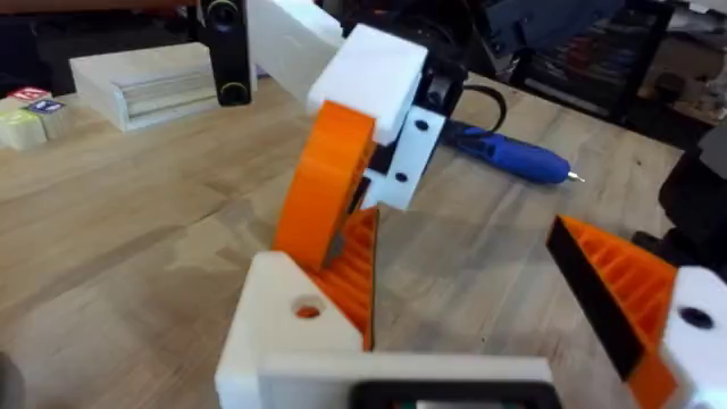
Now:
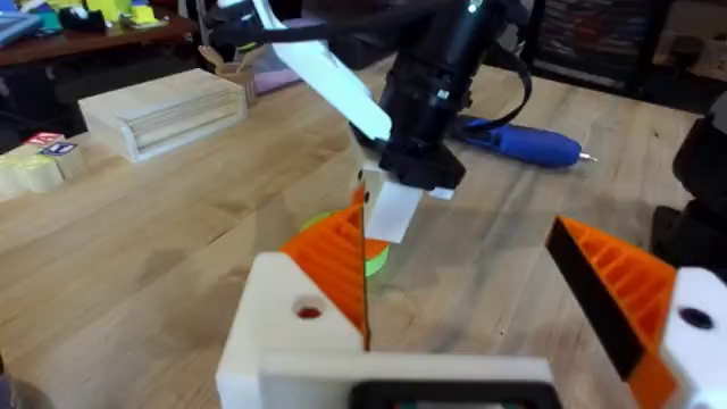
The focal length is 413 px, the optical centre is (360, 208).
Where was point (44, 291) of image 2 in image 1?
[18, 253]
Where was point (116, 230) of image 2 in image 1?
[99, 198]
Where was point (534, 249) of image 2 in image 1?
[519, 261]
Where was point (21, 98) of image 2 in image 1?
out of view
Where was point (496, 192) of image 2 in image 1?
[486, 202]
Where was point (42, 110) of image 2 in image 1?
[21, 66]
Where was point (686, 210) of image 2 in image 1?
[666, 237]
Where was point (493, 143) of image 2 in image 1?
[486, 153]
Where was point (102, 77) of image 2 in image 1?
[88, 40]
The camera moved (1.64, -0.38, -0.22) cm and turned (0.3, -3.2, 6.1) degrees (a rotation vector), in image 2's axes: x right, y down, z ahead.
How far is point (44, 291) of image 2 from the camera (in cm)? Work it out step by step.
Same point in image 1: (18, 253)
Lens distortion: small
With the camera's turn undone = (18, 253) rotated by (-0.3, 3.2, -6.1) degrees = (61, 287)
Parallax in x = 61 - 44 = 17 px
Pixels from centre = 61 - 360 = -299 px
Depth = (focal length * move right - pixels from centre * move ahead) / parallax = (413 * 1.64 - (-299) * (-0.22)) / 17 = (677.32 - 65.78) / 17 = 611.54 / 17 = 36.0 cm
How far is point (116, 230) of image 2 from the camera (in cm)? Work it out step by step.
Same point in image 1: (99, 198)
Lens distortion: small
With the camera's turn undone = (99, 198) rotated by (-0.3, 3.2, -6.1) degrees = (131, 226)
Parallax in x = 131 - 116 = 15 px
Pixels from centre = 131 - 360 = -229 px
Depth = (focal length * move right - pixels from centre * move ahead) / parallax = (413 * 1.64 - (-229) * (-0.22)) / 15 = (677.32 - 50.38) / 15 = 626.94 / 15 = 41.8 cm
